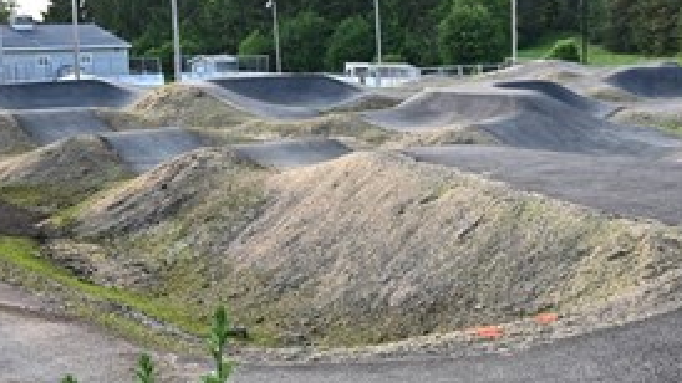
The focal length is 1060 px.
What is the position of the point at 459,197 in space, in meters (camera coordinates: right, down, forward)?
(1.78, 0.09, 15.83)

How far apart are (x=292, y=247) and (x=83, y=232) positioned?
17.7 ft

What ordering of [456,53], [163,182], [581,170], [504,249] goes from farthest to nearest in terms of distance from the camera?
[456,53] > [163,182] > [581,170] > [504,249]

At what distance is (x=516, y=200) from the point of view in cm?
1502

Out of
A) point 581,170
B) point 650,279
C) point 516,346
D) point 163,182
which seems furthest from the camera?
point 163,182

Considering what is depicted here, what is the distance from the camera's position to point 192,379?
919 cm

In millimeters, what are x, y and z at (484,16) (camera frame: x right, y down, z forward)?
(9994, -12257, 73098)

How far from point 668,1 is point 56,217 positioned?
204 feet

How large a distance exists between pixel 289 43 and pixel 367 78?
2173 centimetres

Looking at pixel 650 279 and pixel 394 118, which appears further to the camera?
pixel 394 118

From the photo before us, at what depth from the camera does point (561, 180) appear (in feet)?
54.5

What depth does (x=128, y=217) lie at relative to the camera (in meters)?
20.7

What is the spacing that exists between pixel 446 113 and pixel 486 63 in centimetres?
3934

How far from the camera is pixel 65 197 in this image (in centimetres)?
2466

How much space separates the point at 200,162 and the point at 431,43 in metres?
59.0

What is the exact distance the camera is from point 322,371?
8.98m

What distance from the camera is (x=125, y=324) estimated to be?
1222cm

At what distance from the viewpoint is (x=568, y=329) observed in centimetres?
946

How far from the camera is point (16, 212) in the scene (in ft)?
75.5

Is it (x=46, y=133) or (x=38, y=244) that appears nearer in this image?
(x=38, y=244)

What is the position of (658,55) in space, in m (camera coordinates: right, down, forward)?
(23.11, -9.89, 75.16)

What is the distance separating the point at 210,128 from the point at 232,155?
13.8 meters

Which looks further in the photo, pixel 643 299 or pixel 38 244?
pixel 38 244
